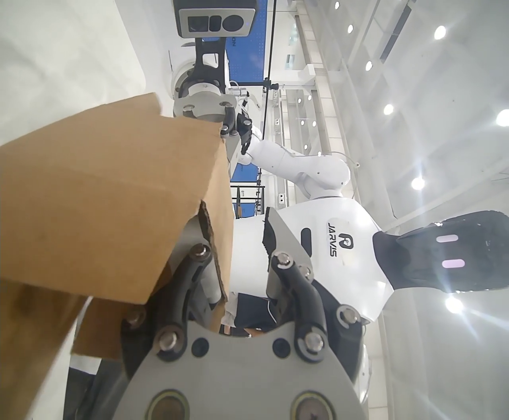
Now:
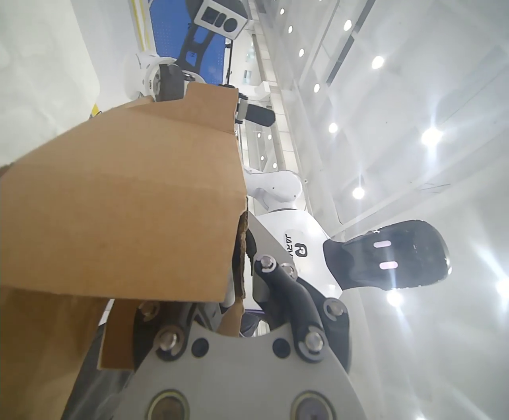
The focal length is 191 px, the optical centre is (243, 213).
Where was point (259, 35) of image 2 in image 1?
[302, 15]
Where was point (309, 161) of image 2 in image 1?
[359, 148]
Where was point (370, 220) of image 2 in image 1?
[432, 214]
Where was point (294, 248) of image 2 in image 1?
[338, 238]
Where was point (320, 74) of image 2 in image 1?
[372, 50]
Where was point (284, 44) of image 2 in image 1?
[330, 22]
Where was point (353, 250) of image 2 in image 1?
[409, 245]
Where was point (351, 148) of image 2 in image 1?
[411, 131]
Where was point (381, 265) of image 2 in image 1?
[444, 262]
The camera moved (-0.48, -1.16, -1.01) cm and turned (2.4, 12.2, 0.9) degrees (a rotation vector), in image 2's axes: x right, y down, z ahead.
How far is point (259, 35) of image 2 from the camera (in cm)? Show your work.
Match in image 1: (302, 15)
Lens distortion: too large to triangulate
Depth by eye ≈ 632.8 cm
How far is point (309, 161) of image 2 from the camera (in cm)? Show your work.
Match in image 1: (359, 148)
Lens distortion: small
With the camera's turn undone = (359, 148) rotated by (-2.4, -12.2, -0.9) degrees = (307, 161)
Parallax in x = 307 - 309 = -2 px, too small to triangulate
Depth by eye ≈ 543.0 cm
